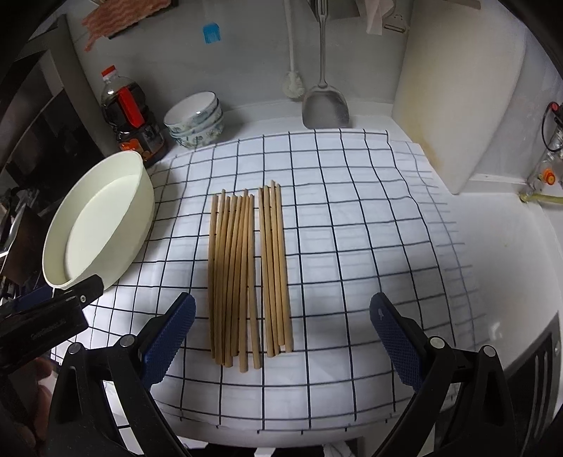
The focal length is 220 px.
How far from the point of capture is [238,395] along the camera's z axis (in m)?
0.188

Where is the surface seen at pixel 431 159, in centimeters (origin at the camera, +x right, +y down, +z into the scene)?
(29.7, -16.0, 33.7)

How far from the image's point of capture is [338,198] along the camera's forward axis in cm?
31.3

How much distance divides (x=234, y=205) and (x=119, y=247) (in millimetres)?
182

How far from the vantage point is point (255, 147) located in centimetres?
36.7

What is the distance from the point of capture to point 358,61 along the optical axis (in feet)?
1.086

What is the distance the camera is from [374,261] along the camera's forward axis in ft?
0.854

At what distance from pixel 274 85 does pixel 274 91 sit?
14mm

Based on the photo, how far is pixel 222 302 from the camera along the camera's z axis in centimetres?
24.5

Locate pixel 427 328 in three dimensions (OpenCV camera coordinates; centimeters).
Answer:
(17.4, 10.7, 20.4)

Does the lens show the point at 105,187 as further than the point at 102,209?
Yes

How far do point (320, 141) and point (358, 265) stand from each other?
0.238 metres

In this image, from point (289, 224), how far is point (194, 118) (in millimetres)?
261

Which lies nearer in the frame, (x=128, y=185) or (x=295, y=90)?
(x=128, y=185)

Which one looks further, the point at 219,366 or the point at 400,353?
the point at 219,366

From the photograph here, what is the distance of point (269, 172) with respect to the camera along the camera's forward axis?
353 millimetres

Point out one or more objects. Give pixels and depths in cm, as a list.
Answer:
- chopsticks [246,278]: 26.1 cm
- tub [102,225]: 30.5 cm
- white checked cloth [352,229]: 28.6 cm

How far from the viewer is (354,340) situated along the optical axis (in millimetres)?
213
